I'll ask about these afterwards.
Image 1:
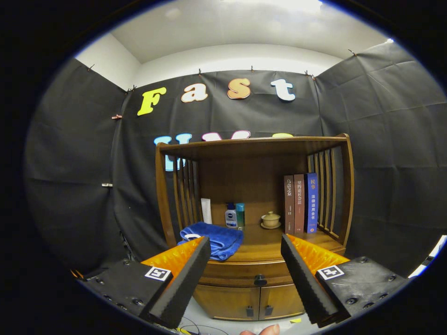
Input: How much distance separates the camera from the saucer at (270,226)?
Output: The range from the camera to the saucer at (270,226) is 578mm.
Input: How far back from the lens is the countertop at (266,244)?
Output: Along the camera's viewing axis, the countertop at (266,244) is 447mm out.
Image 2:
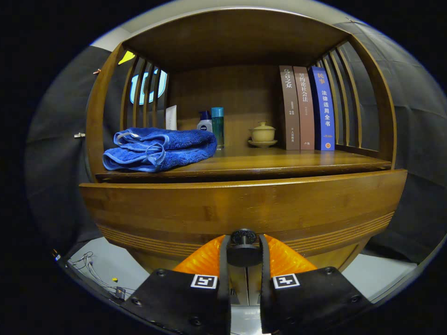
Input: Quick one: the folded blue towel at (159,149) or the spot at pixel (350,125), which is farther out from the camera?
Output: Comparing the folded blue towel at (159,149) and the spot at pixel (350,125), the more distant object is the spot at pixel (350,125).
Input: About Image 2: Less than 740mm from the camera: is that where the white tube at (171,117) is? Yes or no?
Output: Yes
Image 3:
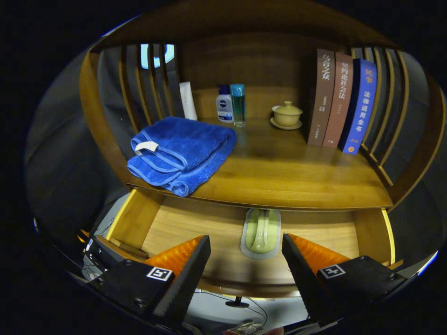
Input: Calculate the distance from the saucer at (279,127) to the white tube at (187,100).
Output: The vector from the saucer at (279,127) to the white tube at (187,100) has a length of 282mm.
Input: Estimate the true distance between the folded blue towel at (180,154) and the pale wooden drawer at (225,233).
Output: Going straight from the folded blue towel at (180,154) to the pale wooden drawer at (225,233) covers 201mm.
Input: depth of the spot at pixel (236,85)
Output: The z-distance from the camera to the spot at pixel (236,85) is 340mm.
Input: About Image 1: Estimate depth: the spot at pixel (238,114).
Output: The estimated depth of the spot at pixel (238,114) from the camera is 1073mm.
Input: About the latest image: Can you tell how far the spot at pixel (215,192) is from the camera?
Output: From the lens, the spot at pixel (215,192) is about 240mm away.
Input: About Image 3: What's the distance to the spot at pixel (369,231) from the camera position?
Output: The camera sees the spot at pixel (369,231) at a depth of 164mm.
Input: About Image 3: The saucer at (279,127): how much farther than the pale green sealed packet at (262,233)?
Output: The distance from the camera to the saucer at (279,127) exceeds that to the pale green sealed packet at (262,233) by 125mm.
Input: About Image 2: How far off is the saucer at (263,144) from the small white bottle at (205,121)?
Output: Measured in 3D, the distance from the small white bottle at (205,121) to the saucer at (263,144) is 204mm.
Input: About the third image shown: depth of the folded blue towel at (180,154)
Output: The distance between the lens and the folded blue towel at (180,154) is 245mm.
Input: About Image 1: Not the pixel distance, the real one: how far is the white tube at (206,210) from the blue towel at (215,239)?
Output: The white tube at (206,210) and the blue towel at (215,239) are 250mm apart.
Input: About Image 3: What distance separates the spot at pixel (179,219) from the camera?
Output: The spot at pixel (179,219) is at a depth of 330mm.
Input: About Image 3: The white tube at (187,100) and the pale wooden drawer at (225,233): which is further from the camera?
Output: As for the white tube at (187,100) and the pale wooden drawer at (225,233), the farther away is the white tube.
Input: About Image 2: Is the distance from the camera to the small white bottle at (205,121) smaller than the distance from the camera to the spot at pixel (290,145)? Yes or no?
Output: No
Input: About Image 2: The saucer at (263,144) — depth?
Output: From where the picture was taken, the saucer at (263,144) is about 420mm away.
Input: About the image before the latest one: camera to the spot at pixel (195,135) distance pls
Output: The camera is separated from the spot at pixel (195,135) by 283mm.
